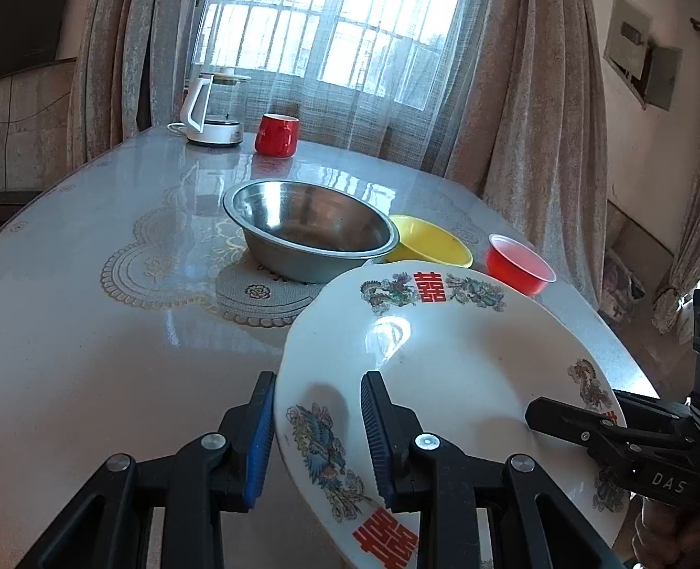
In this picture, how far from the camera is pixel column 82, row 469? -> It's 10.3 cm away.
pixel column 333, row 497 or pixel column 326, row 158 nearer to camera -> Pretty sure it's pixel column 333, row 497.
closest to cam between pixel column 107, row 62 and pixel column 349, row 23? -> Pretty sure it's pixel column 107, row 62.
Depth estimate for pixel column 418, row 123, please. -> Pixel column 418, row 123 sits about 112.8 cm away.
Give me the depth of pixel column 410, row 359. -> Approximately 16.9 cm.
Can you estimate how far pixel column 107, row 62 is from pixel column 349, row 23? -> That's roughly 89.5 cm.
